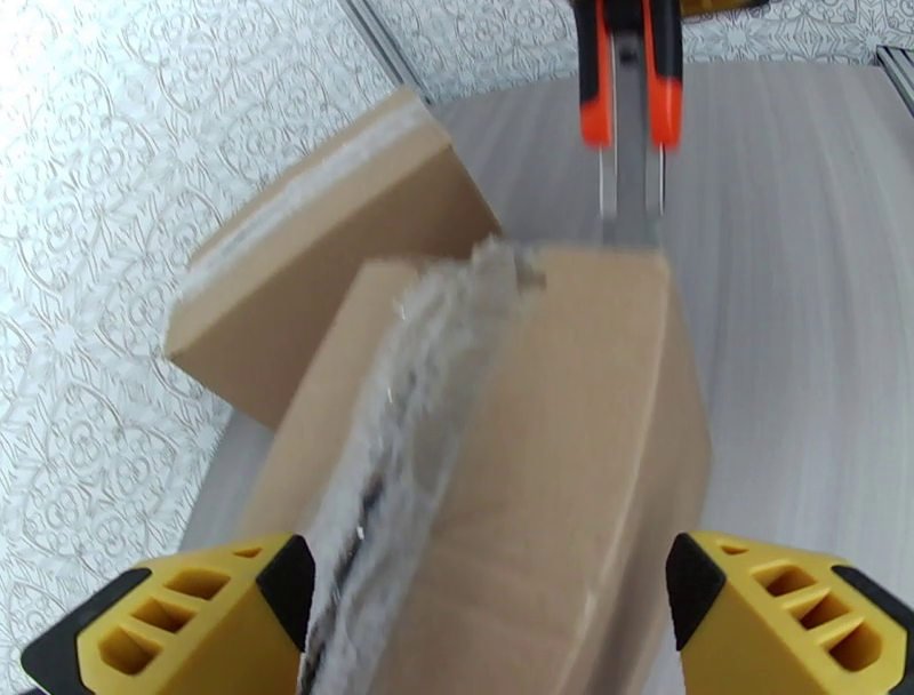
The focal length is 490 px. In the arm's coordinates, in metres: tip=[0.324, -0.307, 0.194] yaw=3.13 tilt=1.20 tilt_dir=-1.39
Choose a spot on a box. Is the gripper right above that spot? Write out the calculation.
Box: pixel (548, 436)
Going straight down, the gripper lands at: (526, 578)
Offset right in the picture ~ 0.008 m
Offset up in the picture ~ 0.036 m
Picture right, in the arm's axes = (cos(yaw), sin(yaw)) = (cos(3.13), sin(3.13)) = (-1.000, 0.012)
Picture up, in the arm's axes = (-sin(yaw), cos(yaw)) = (-0.012, -1.000)
Move = offset right * picture right + offset up * picture up = 0.008 * (-1.000, 0.012) + 0.036 * (-0.012, -1.000) = (-0.008, -0.036) m
New position = tip + move = (0.324, -0.307) + (-0.008, -0.036) = (0.316, -0.343) m
Length of the move = sqrt((-0.008)**2 + (-0.036)**2) = 0.037 m
Lined up (within 0.02 m)? 0.037 >= 0.02, so no
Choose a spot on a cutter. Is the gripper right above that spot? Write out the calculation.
Cutter: pixel (628, 70)
Going straight down, the gripper lands at: (526, 578)
Offset right in the picture ~ 0.058 m
Offset up in the picture ~ 0.113 m
Picture right, in the arm's axes = (cos(yaw), sin(yaw)) = (cos(3.13), sin(3.13)) = (-1.000, 0.012)
Picture up, in the arm's axes = (-sin(yaw), cos(yaw)) = (-0.012, -1.000)
Move = offset right * picture right + offset up * picture up = 0.058 * (-1.000, 0.012) + 0.113 * (-0.012, -1.000) = (-0.059, -0.112) m
New position = tip + move = (0.324, -0.307) + (-0.059, -0.112) = (0.265, -0.419) m
Length of the move = sqrt((-0.059)**2 + (-0.112)**2) = 0.127 m
Lined up (within 0.02 m)? 0.127 >= 0.02, so no
